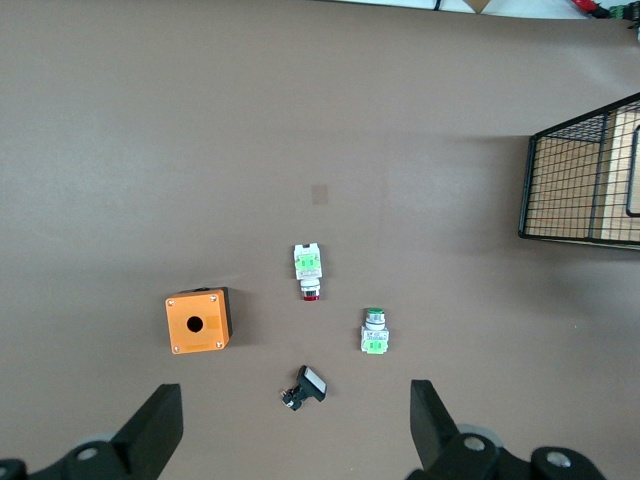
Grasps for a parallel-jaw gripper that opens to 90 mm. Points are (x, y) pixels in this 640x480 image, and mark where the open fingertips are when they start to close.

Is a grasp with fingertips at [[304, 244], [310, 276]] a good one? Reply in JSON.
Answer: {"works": false, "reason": "finger_hits_object"}

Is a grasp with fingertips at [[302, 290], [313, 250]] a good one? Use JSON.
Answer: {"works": false, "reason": "too_narrow"}

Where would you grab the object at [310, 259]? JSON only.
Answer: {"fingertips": [[290, 274], [327, 269]]}

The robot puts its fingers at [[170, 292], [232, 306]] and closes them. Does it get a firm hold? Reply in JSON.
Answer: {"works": true}

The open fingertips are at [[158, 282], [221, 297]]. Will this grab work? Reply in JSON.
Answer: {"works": false, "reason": "finger_hits_object"}

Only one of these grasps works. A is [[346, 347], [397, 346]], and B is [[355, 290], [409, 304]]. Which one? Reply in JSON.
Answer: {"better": "A", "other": "misses"}

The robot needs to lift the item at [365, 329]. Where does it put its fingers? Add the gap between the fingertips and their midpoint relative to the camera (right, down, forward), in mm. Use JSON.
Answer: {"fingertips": [[354, 328], [392, 329]], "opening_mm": 58, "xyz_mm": [76, 128, 588]}

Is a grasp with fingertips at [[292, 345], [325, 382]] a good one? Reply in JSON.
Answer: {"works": false, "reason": "finger_hits_object"}

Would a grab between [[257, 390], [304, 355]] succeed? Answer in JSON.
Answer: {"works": false, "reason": "misses"}

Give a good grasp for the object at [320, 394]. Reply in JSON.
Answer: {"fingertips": [[291, 366], [327, 400]]}

